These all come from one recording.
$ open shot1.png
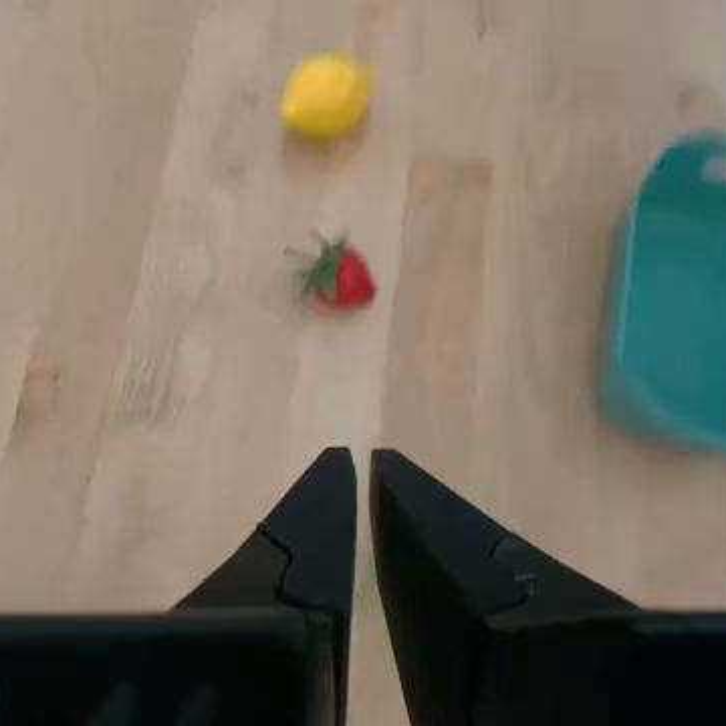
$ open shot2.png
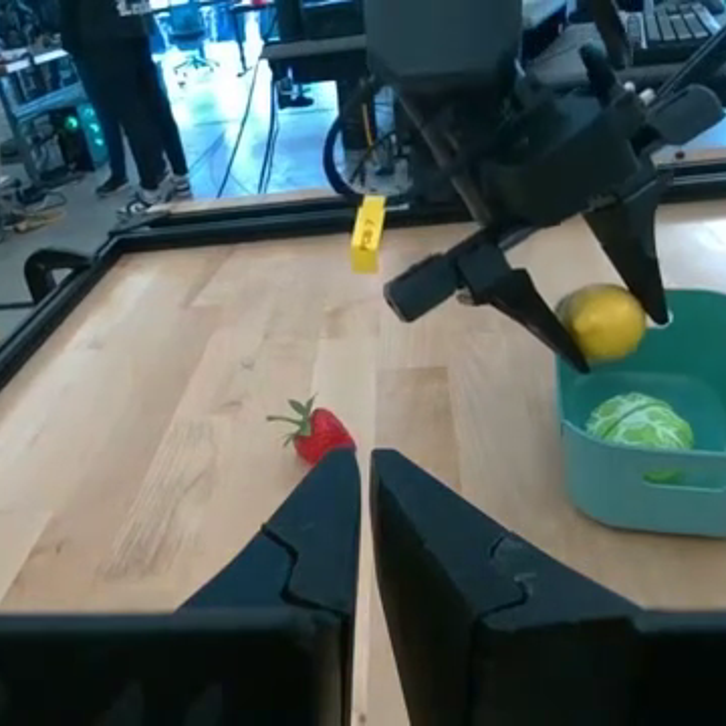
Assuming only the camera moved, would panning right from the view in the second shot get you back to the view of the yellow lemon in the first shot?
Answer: Yes.
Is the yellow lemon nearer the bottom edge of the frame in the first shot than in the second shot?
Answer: No.
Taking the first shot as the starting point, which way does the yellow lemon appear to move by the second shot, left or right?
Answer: Right.
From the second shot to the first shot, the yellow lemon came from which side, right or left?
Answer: Right.
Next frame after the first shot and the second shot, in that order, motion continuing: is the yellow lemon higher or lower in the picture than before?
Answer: Lower.
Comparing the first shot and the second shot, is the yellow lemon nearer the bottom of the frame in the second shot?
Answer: Yes.
